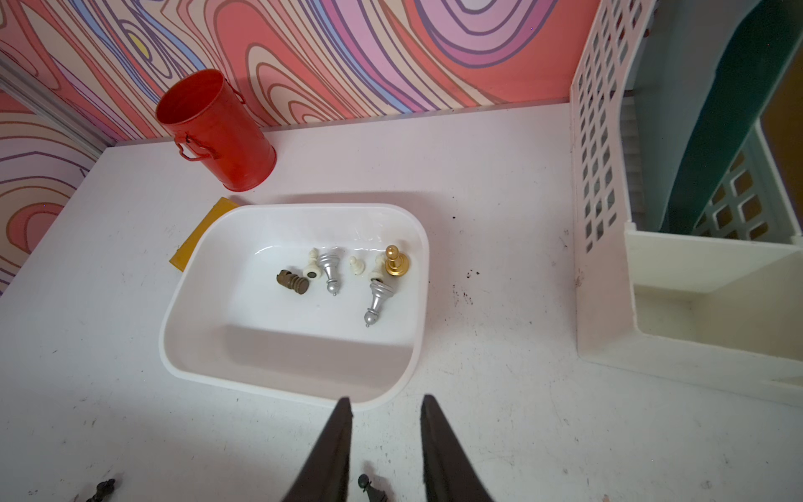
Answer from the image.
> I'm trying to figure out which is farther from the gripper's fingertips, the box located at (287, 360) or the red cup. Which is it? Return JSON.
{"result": "red cup"}
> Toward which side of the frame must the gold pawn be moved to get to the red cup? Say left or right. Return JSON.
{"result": "left"}
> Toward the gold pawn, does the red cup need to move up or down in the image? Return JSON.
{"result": "down"}
